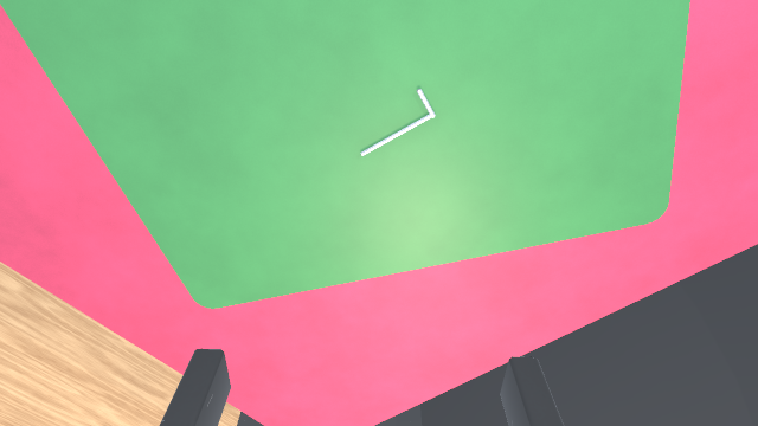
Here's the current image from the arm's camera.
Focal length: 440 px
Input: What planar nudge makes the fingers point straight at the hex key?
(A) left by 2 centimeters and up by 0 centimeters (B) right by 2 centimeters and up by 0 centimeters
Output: B
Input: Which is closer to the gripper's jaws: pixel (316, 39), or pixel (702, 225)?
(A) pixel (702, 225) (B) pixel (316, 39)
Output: B
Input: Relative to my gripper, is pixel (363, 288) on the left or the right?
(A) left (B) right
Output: A
